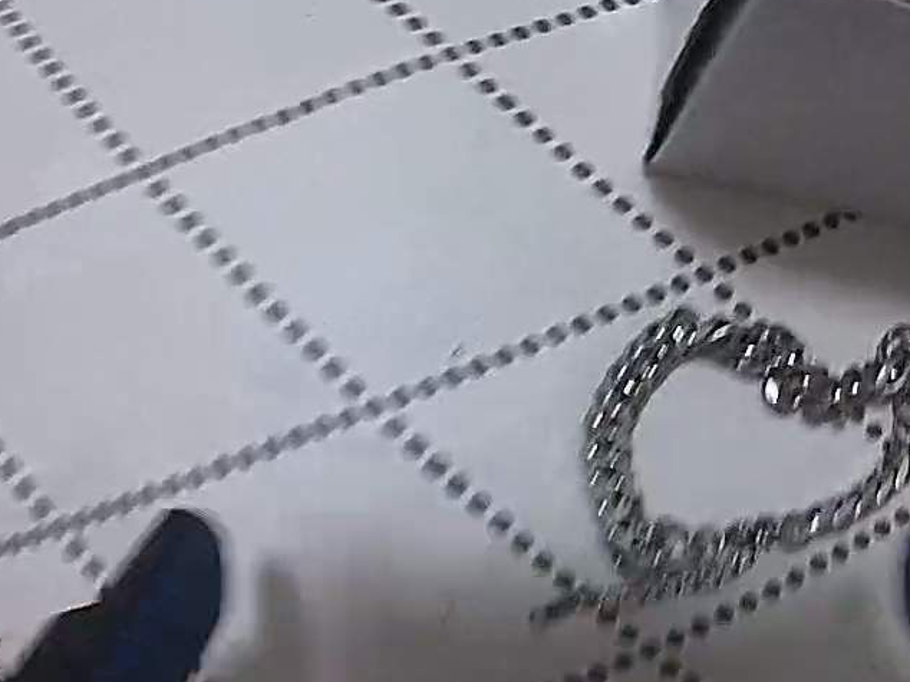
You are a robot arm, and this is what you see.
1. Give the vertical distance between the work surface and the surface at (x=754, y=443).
0.0 inches
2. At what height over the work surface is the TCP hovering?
0.6 inches
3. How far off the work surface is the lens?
5.9 inches
